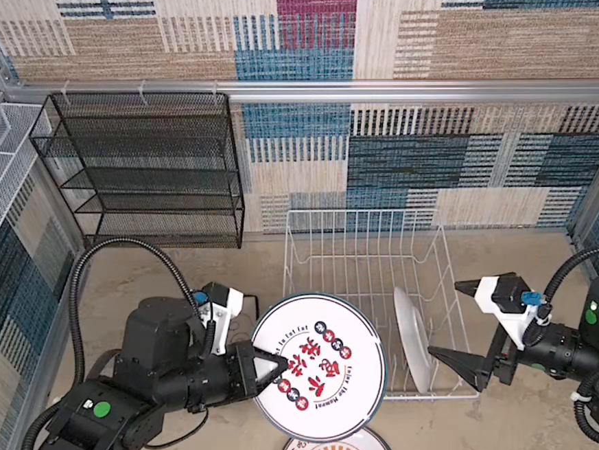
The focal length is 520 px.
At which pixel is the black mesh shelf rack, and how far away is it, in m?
(136, 170), 1.117 m
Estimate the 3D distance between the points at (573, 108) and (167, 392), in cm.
94.1
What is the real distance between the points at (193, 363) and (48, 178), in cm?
73.1
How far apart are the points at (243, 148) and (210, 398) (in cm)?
64.4
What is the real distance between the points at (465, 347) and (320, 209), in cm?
68.3
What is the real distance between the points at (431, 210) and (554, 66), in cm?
38.4
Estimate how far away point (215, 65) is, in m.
0.938
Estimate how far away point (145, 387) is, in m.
0.518
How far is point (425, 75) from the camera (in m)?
0.965
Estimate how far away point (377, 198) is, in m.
1.194
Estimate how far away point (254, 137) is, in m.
1.068
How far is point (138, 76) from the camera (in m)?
0.948
